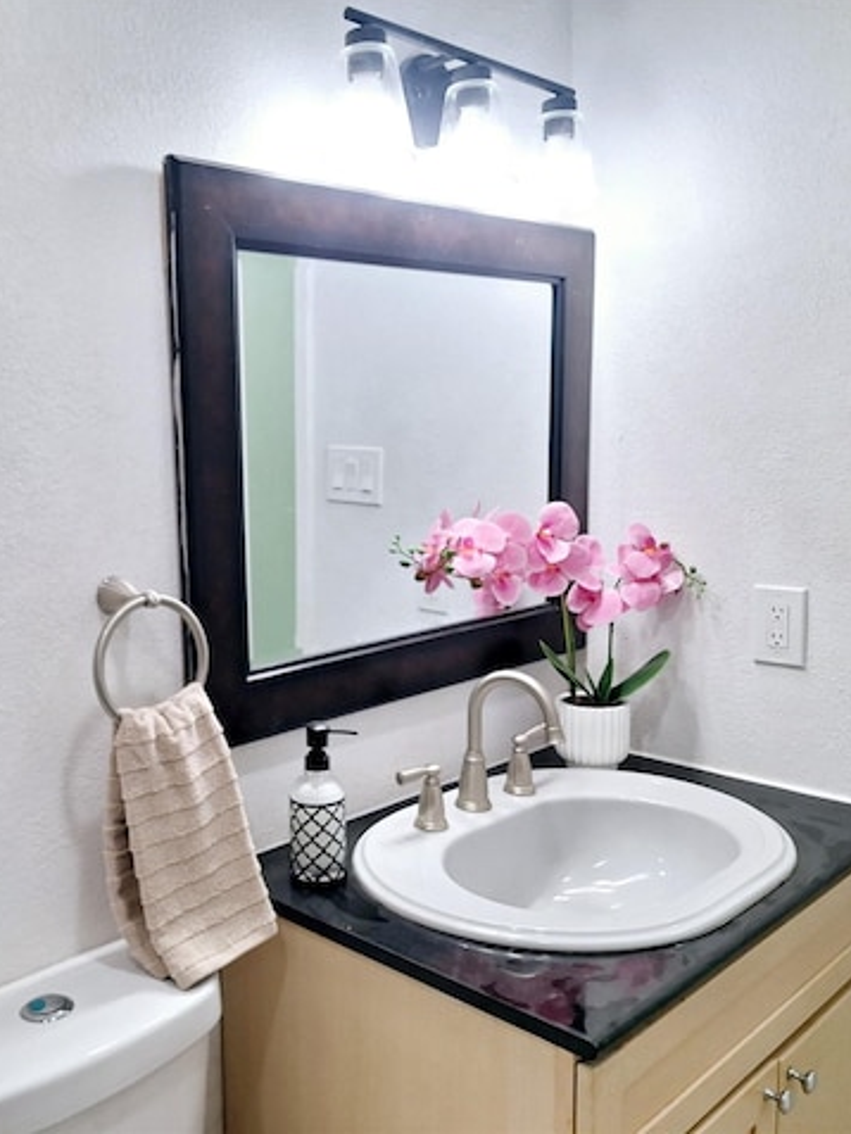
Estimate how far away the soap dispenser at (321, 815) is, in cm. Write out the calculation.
Edges: (325, 723), (314, 888)
Real size ≈ 19.3 cm
Apparent size = sqrt((325 - 314)^2 + (888 - 723)^2) = 165 px
Focal length ≈ 1030 px
Depth = focal length * real size / apparent size = 1030 * 19.3 / 165 = 120.5 cm
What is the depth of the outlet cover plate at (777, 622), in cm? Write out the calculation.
Edges: (781, 585), (779, 666)
Real size ≈ 11.9 cm
Apparent size = sqrt((781 - 779)^2 + (666 - 585)^2) = 81 px
Depth = focal length * real size / apparent size = 1030 * 11.9 / 81 = 151.3 cm
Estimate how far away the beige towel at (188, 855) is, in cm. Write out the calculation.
Edges: (139, 706), (212, 977)
Real size ≈ 29.8 cm
Apparent size = sqrt((212 - 139)^2 + (977 - 706)^2) = 281 px
Depth = focal length * real size / apparent size = 1030 * 29.8 / 281 = 109.2 cm
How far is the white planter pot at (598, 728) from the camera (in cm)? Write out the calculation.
Edges: (558, 722), (631, 722)
Real size ≈ 11.0 cm
Apparent size = 631 - 558 = 73 px
Depth = focal length * real size / apparent size = 1030 * 11.0 / 73 = 155.2 cm
